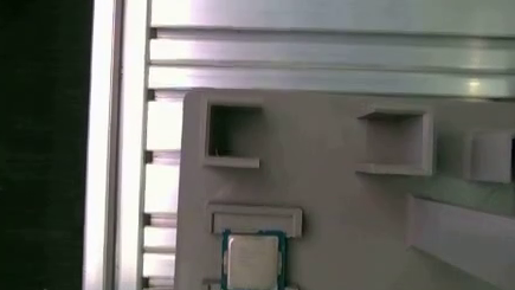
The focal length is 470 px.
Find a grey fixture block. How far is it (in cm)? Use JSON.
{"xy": [226, 218], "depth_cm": 28.2}
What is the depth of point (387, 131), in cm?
28.9
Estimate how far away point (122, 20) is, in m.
0.307
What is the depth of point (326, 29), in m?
0.301
